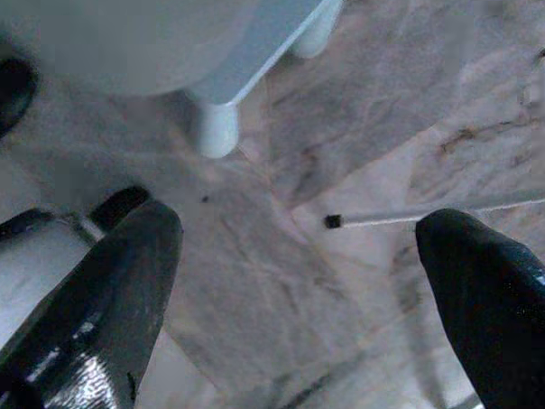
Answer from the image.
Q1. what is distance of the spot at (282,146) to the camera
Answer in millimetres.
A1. That's 668 millimetres.

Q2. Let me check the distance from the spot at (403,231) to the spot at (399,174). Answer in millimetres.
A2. Estimated: 114 millimetres.

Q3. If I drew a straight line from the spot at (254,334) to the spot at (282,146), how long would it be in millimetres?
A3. Roughly 356 millimetres in a straight line.

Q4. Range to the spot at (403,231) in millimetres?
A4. Roughly 727 millimetres.

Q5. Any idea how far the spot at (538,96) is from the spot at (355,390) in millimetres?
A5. Around 728 millimetres.

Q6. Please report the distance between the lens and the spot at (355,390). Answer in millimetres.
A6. About 737 millimetres from the camera.

